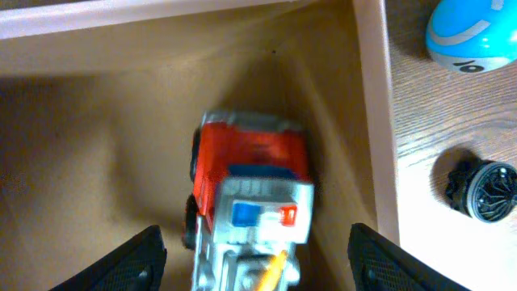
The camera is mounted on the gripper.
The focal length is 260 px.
(1) How far should the hand move laterally to line up with the small toy truck?
Solution: left: 0.4 centimetres
(2) In tool terms, how much left/right and up/down until the tool tip points at the blue ball?
Solution: right: 13.0 centimetres and up: 6.3 centimetres
(3) Distance the end effector must still advance to draw even with the small toy truck?
Solution: approx. 1.2 centimetres
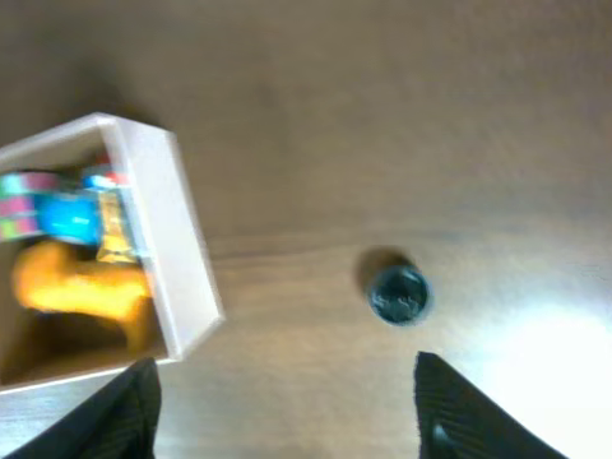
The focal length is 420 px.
(4) How far should the hand move laterally to line up with the yellow toy at pixel x=63, y=284?
Solution: left: 18.6 centimetres
(5) Distance the end effector must still advance to draw even with the yellow toy at pixel x=63, y=284?
Solution: approx. 23.2 centimetres
